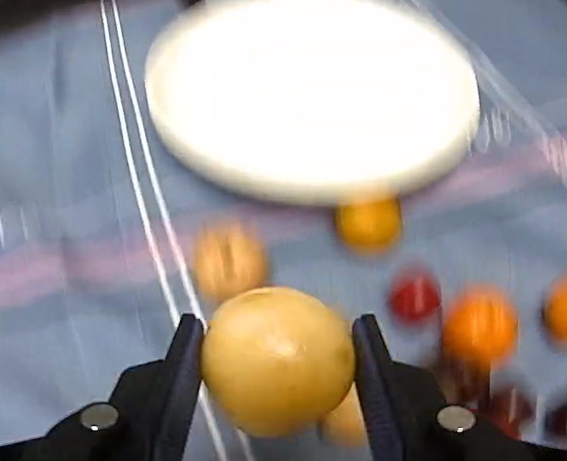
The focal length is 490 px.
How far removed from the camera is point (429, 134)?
348mm

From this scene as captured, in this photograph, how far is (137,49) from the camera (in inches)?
16.73

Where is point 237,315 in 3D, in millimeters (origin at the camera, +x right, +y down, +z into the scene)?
(-10, 19, 109)

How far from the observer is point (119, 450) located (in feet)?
0.231

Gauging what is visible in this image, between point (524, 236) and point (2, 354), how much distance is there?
349 mm

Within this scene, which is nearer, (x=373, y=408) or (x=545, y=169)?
(x=373, y=408)

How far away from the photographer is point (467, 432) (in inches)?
2.77

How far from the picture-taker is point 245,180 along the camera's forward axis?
0.947ft

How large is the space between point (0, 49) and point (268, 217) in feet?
1.175

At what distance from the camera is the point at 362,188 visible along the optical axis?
0.285 m

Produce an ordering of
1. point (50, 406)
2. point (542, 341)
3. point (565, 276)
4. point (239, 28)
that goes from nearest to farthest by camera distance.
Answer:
point (50, 406), point (542, 341), point (565, 276), point (239, 28)

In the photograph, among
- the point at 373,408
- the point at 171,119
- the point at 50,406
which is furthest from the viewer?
the point at 171,119

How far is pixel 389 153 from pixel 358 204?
7.3 cm

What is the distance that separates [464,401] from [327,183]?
0.145 meters

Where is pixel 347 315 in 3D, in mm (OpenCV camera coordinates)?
(38, 50, 281)

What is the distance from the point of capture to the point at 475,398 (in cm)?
22.8

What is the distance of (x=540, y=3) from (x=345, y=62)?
0.981ft

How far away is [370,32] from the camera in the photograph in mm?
417

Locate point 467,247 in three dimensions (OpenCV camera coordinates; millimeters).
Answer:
(121, 12, 305)

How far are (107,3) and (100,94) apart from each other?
0.173 meters

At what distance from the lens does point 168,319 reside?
0.276 metres

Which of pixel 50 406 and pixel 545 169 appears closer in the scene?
pixel 50 406

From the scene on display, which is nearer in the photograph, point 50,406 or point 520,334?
point 50,406
